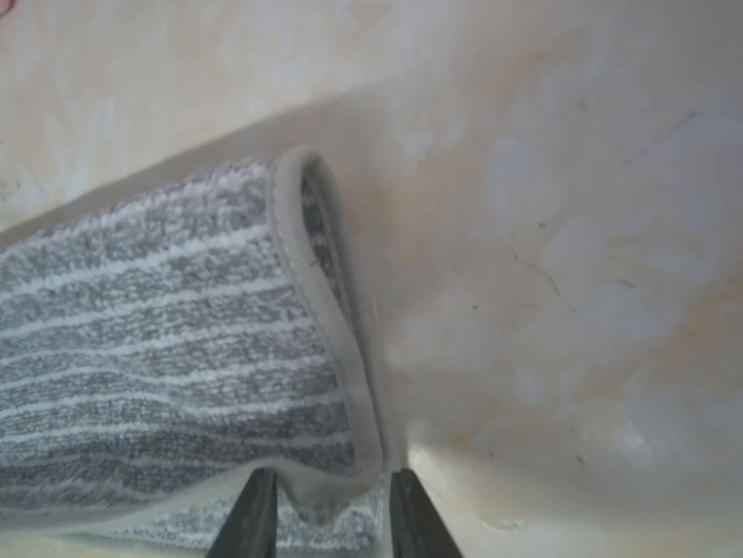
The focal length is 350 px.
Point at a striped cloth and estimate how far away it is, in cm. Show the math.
Location: (112, 362)
Edges: (52, 228), (139, 505)
Apparent span = sqrt((139 - 52)^2 + (505 - 228)^2) = 290 px
Physical span: about 9.8 cm
Distance from the camera = focal length * physical span / apparent span = 350 * 9.8 / 290 = 11.8 cm
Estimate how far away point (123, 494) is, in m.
0.13
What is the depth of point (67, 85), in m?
0.13
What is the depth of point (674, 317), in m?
0.08
